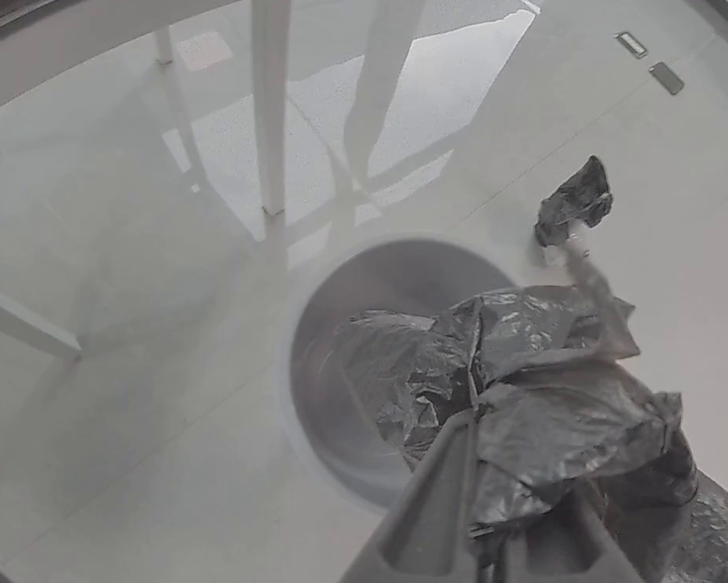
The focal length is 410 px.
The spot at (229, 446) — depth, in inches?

19.4 inches

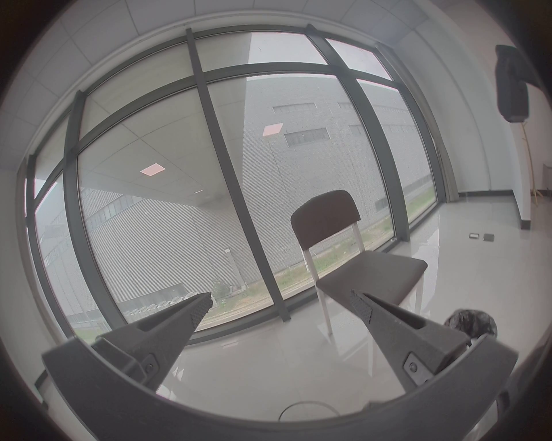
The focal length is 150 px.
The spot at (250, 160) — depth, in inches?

41.9 inches

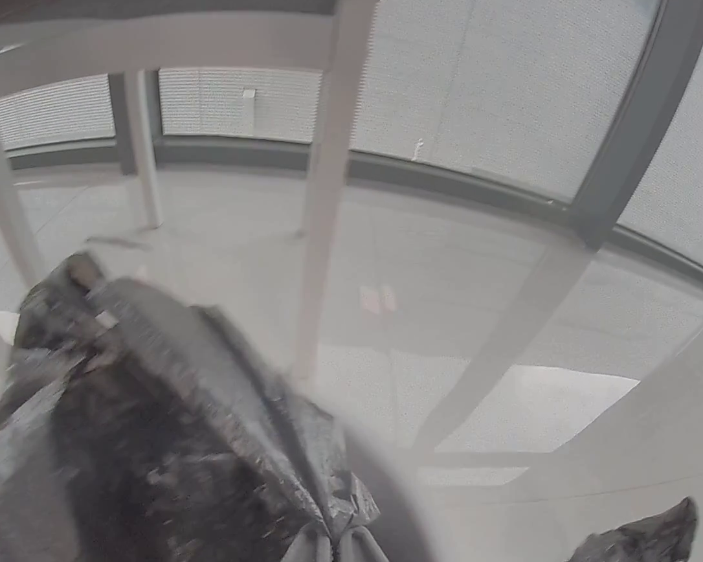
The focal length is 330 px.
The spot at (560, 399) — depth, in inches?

19.4 inches

